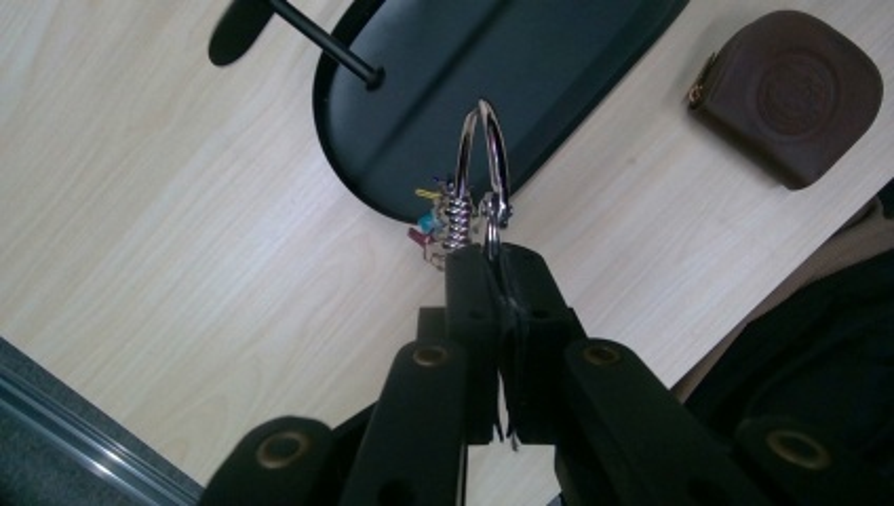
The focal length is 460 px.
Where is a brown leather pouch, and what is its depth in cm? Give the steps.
Position in the image: (787, 89)
Edges: (727, 42), (855, 142)
Size in pixels = √((855 − 727)² + (142 − 42)²) = 162 px
Actual size ≈ 10.9 cm
Distance from the camera = focal length × actual size / size in pixels = 460 × 10.9 / 162 = 31.0 cm
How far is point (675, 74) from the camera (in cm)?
31.7
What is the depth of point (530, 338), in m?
0.079
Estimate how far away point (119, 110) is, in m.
0.307
